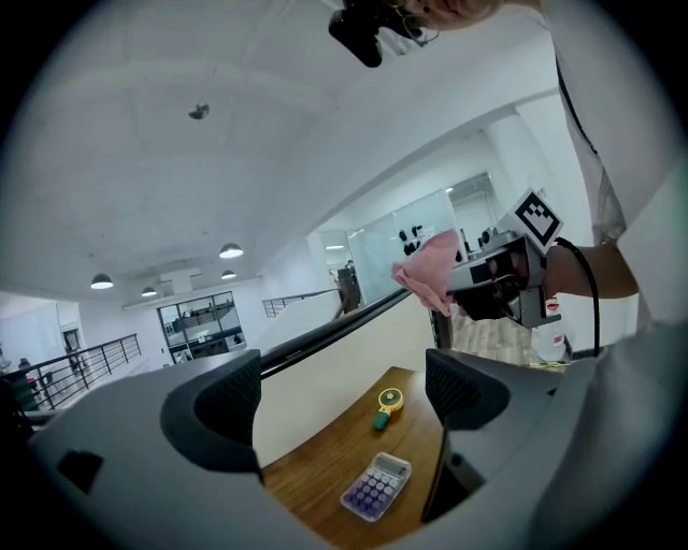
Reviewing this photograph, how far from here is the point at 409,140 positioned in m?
1.252

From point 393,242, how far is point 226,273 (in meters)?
5.496

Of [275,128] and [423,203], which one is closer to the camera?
[275,128]

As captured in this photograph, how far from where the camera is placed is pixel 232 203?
3.086 m

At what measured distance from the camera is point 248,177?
2620mm

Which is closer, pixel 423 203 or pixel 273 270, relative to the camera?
pixel 423 203

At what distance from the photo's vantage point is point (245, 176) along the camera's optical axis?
8.368 feet

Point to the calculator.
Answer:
(376, 485)

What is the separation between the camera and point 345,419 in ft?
1.409

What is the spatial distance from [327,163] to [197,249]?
443.7 centimetres

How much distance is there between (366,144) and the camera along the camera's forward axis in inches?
62.99

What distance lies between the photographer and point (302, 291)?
13.291 ft

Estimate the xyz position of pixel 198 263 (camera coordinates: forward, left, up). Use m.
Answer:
(4.150, 4.744, 0.297)

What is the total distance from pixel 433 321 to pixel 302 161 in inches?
122.27

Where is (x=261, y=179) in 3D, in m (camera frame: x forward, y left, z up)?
(2.824, 1.716, 1.902)

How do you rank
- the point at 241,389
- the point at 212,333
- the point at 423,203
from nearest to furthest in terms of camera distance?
the point at 241,389
the point at 423,203
the point at 212,333

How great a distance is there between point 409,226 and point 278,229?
3044 mm

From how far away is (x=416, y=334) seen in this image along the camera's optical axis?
85.9 centimetres
